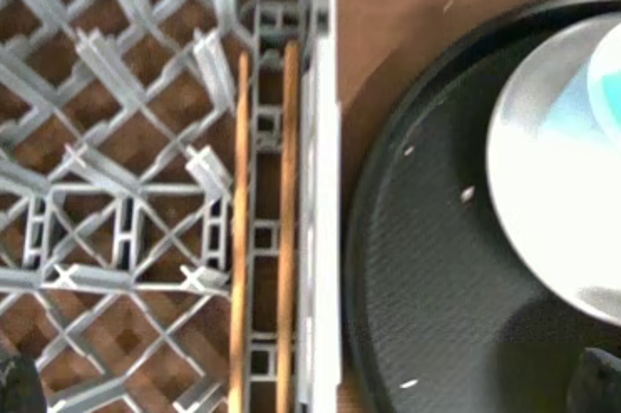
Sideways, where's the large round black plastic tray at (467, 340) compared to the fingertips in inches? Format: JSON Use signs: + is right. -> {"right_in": 3.5}
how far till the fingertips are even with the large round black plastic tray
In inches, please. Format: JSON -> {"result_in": 6.6}
